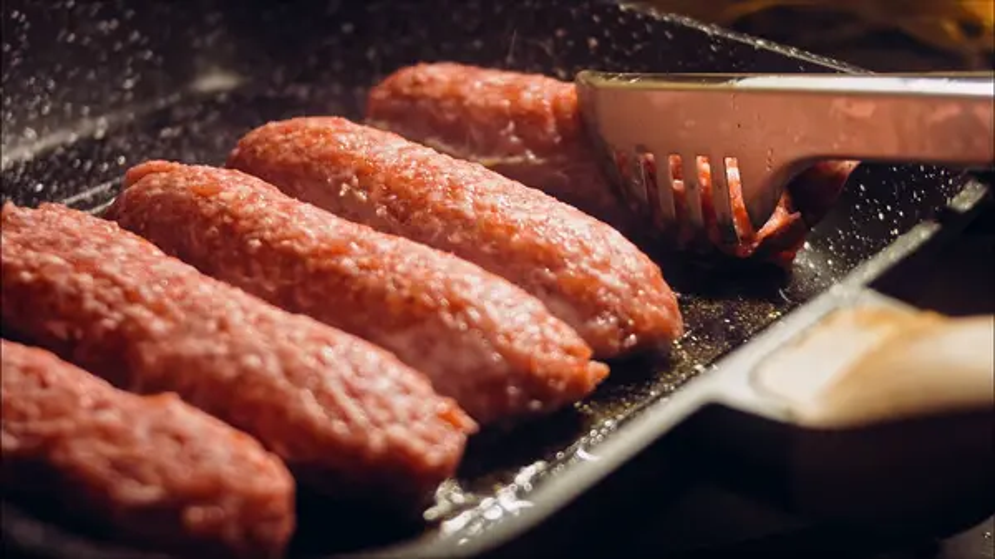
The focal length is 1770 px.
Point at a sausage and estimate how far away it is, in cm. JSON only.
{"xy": [367, 286], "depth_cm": 33.0}
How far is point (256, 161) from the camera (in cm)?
38.5
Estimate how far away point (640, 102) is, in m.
0.380
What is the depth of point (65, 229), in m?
0.334
